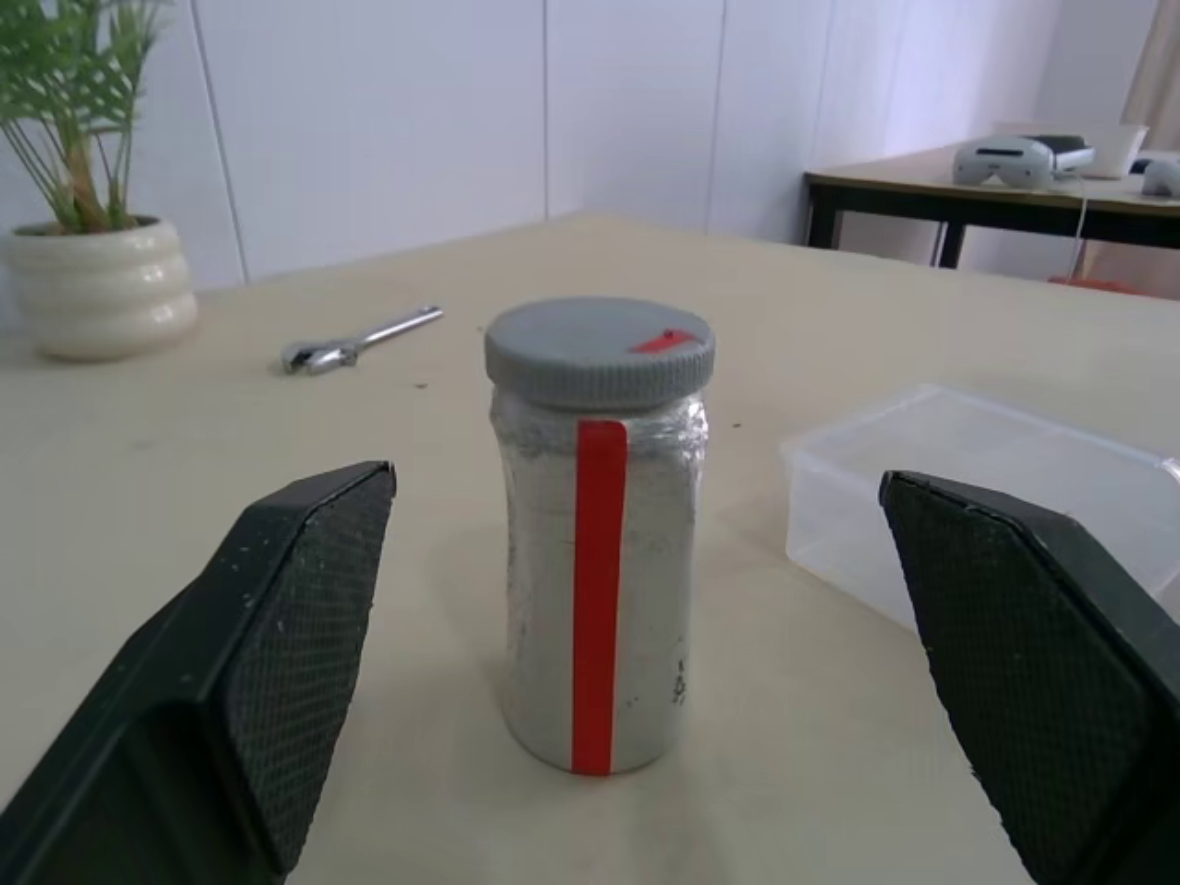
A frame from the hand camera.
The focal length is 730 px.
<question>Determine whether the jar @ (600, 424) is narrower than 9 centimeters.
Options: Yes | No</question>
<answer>Yes</answer>
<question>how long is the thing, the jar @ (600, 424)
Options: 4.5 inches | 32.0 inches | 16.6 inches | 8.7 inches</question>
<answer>4.5 inches</answer>
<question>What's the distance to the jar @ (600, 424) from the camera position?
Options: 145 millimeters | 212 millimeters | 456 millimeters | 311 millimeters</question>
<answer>145 millimeters</answer>
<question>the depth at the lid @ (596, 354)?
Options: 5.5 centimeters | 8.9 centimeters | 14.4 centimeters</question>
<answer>14.4 centimeters</answer>
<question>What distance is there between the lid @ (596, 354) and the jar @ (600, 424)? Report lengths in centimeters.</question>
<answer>1.4 centimeters.</answer>
